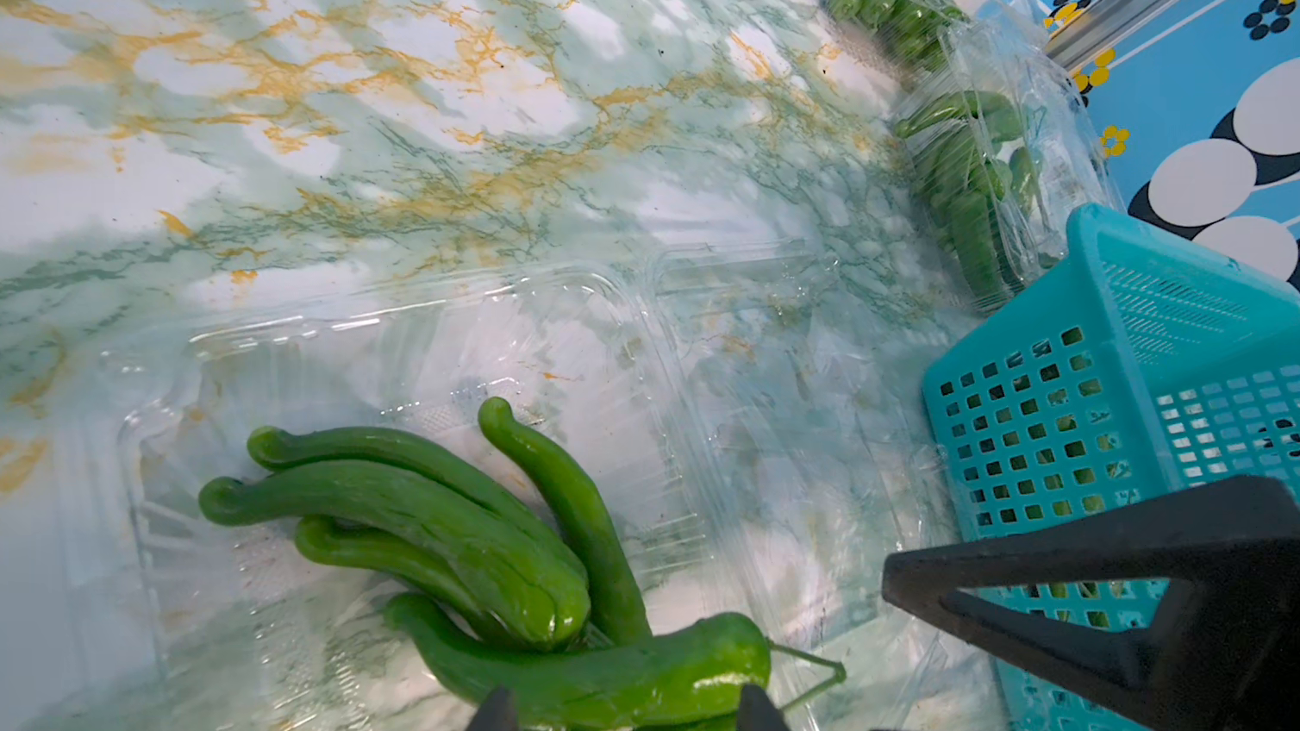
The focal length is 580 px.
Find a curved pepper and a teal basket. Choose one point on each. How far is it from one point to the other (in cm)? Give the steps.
Curved pepper: pixel (521, 584), depth ~ 15.3 cm
Teal basket: pixel (1177, 325), depth ~ 35.3 cm
Difference in the image plane ~ 37.6 cm
Depth difference = 35.3 - 15.3 = 20.0 cm
Straight-line distance = sqrt(difference in the image plane**2 + depth difference**2) = sqrt(37.6**2 + 20.0**2) = 42.6 cm
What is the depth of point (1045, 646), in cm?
14.9
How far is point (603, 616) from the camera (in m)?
0.176
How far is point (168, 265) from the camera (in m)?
0.169
